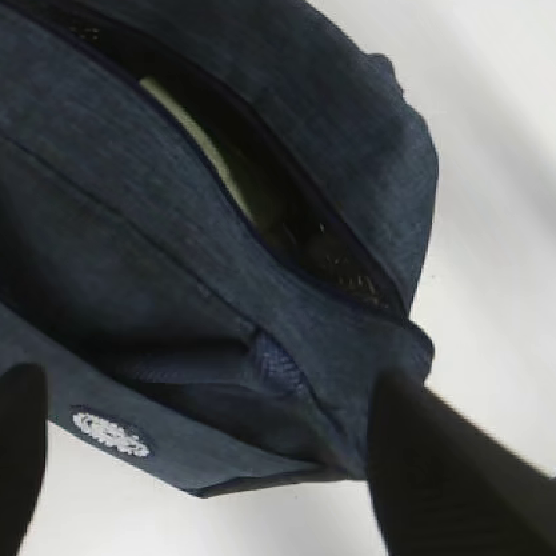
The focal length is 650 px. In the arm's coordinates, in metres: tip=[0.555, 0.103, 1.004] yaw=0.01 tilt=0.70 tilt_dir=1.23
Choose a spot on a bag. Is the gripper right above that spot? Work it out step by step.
Bag: pixel (103, 192)
Where the gripper would land: (103, 412)
Offset right in the picture: about -0.016 m
Offset up in the picture: about 0.055 m
Picture right, in the arm's axes = (cos(yaw), sin(yaw)) = (cos(0.01), sin(0.01)) = (1.000, 0.010)
Picture up, in the arm's axes = (-sin(yaw), cos(yaw)) = (-0.010, 1.000)
Move = offset right * picture right + offset up * picture up = -0.016 * (1.000, 0.010) + 0.055 * (-0.010, 1.000) = (-0.017, 0.055) m
Goal = tip + move = (0.555, 0.103) + (-0.017, 0.055) = (0.538, 0.158) m
Length of the move = sqrt((-0.017)^2 + 0.055^2) = 0.058 m
Lined up (within 0.02 m)? 0.058 >= 0.02, so no
